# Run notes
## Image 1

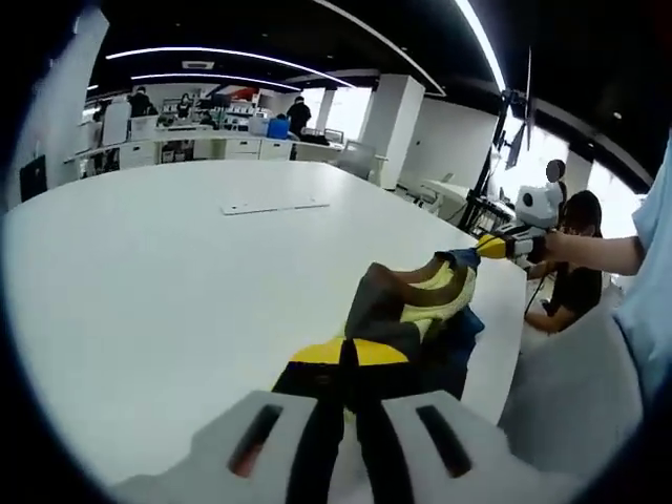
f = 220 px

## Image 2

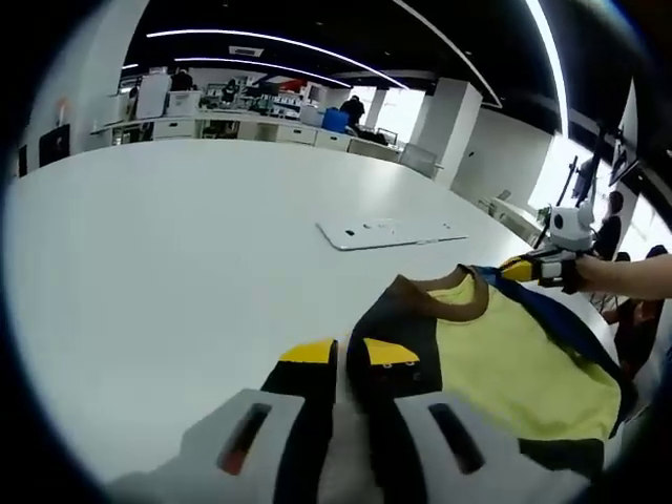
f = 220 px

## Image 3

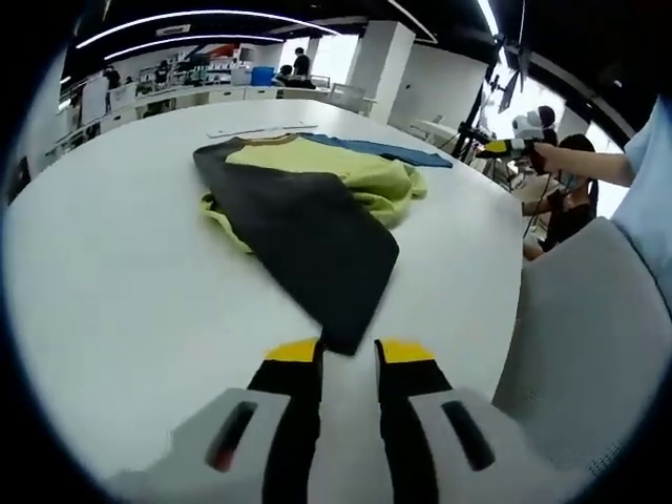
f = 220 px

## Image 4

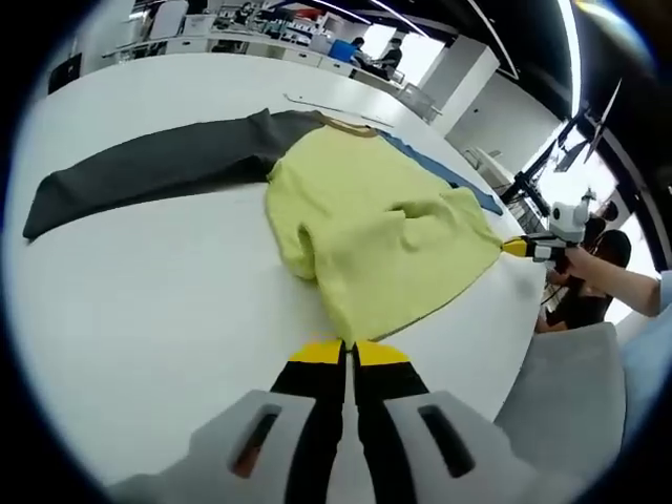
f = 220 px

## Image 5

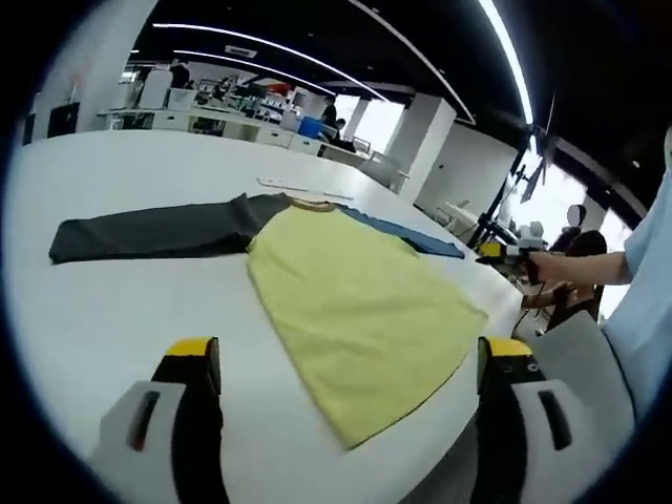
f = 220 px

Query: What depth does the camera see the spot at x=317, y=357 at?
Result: The spot at x=317, y=357 has a depth from the camera of 0.18 meters.
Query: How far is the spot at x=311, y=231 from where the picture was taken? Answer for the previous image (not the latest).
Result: The picture puts the spot at x=311, y=231 at a depth of 0.14 meters.
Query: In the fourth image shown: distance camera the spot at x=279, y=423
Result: The camera depth at the spot at x=279, y=423 is 0.04 meters.
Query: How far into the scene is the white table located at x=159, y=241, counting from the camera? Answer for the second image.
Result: The z-distance from the camera to the white table located at x=159, y=241 is 0.14 meters.
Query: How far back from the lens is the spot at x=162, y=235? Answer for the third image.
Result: The spot at x=162, y=235 sits 0.15 meters from the camera.
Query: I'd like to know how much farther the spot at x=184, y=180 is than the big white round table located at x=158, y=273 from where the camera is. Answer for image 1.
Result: Relative to the big white round table located at x=158, y=273, the spot at x=184, y=180 is further back by 0.31 meters.
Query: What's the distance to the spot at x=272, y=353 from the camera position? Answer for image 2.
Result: The range from the camera to the spot at x=272, y=353 is 0.11 meters.
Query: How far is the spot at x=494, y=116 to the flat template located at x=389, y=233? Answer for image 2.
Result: The real-world distance between the spot at x=494, y=116 and the flat template located at x=389, y=233 is approximately 5.48 meters.
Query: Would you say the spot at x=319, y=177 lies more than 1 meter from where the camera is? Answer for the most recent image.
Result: nope
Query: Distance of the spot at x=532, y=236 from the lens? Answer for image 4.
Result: The distance from the camera to the spot at x=532, y=236 comes out to 0.30 meters.
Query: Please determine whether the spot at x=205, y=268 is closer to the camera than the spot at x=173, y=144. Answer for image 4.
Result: yep
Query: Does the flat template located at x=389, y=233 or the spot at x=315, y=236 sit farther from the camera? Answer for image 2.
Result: Between the spot at x=315, y=236 and the flat template located at x=389, y=233, the one that lies farther from the camera is the flat template located at x=389, y=233.
